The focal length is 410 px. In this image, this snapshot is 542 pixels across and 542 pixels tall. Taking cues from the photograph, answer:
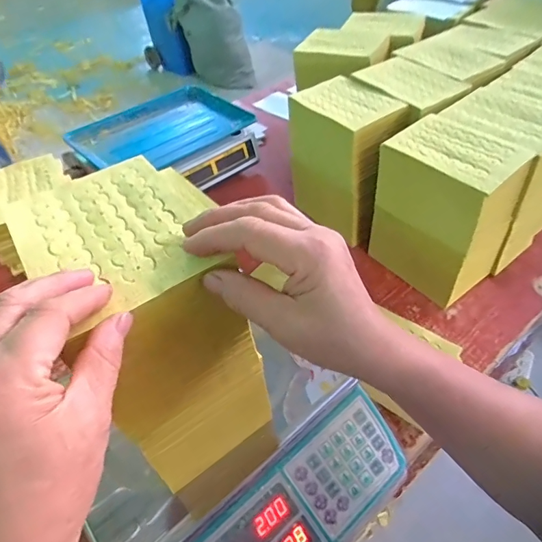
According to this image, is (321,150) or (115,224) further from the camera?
(321,150)

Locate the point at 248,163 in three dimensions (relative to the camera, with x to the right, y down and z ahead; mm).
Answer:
(-48, -230, 881)

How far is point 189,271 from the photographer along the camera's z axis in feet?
0.837

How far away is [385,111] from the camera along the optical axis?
0.624 meters

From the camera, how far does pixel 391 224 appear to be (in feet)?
2.059

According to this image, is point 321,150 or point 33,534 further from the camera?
point 321,150

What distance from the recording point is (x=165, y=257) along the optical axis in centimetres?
26.8

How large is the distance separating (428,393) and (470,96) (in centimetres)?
54.4

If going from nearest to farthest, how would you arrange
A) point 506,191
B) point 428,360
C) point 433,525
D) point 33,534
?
1. point 33,534
2. point 428,360
3. point 506,191
4. point 433,525

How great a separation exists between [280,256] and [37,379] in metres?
0.133

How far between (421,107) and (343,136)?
13.2 cm

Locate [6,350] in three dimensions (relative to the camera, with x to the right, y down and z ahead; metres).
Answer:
(-0.116, 0.035, 0.180)

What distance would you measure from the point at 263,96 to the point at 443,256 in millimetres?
749

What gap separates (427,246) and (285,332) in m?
0.421

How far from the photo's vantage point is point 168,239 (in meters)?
0.280

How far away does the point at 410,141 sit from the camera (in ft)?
1.835

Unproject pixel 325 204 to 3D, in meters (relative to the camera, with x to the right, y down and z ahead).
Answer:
(0.096, -0.117, 0.727)

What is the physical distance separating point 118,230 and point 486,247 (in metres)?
0.574

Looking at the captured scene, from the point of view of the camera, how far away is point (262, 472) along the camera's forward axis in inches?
16.22

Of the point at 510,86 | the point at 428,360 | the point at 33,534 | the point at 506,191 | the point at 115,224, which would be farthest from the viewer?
the point at 510,86

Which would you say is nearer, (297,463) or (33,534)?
(33,534)

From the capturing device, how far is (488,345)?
1.943ft

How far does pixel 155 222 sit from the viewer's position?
0.970 ft
